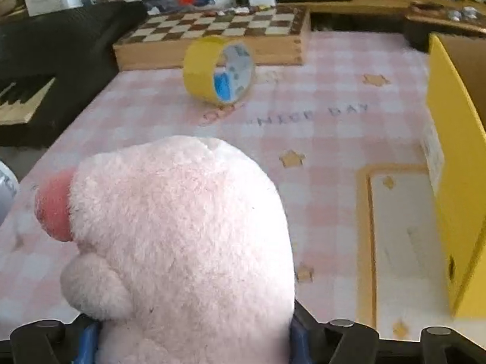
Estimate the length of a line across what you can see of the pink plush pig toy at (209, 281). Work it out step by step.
Actual size ≈ 5.5 cm
Opposite edges: (80, 312), (293, 261)
Size in pixels = sqrt((293 - 80)^2 + (312 - 261)^2) = 219 px
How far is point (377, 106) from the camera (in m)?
0.475
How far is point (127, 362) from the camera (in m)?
0.100
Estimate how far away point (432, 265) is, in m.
0.297
